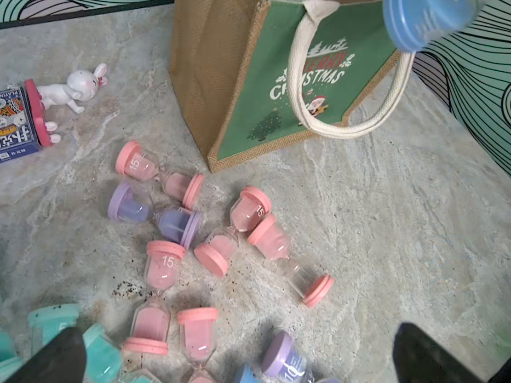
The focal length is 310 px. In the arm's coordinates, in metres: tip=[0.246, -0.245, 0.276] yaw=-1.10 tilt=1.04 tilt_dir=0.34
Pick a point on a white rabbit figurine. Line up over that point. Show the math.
White rabbit figurine: pixel (83, 83)
Spot straight below the gripper: (184, 356)
Offset right in the image ≈ -0.159 m
Offset up in the image ≈ 0.291 m
Image right, in the arm's axes = (cos(yaw), sin(yaw)) = (cos(-1.10), sin(-1.10)) = (0.454, -0.891)
Image up, in the arm's axes = (-sin(yaw), cos(yaw)) = (0.891, 0.454)
Move = offset right × image right + offset up × image up = -0.159 × (0.454, -0.891) + 0.291 × (0.891, 0.454) = (0.187, 0.274) m
New position = tip + move = (0.246, -0.245) + (0.187, 0.274) = (0.433, 0.029) m
Length of the move = √(0.187² + 0.274²) = 0.332 m
Lined up before the move (within 0.02 m)? 0.332 ≥ 0.02, so no
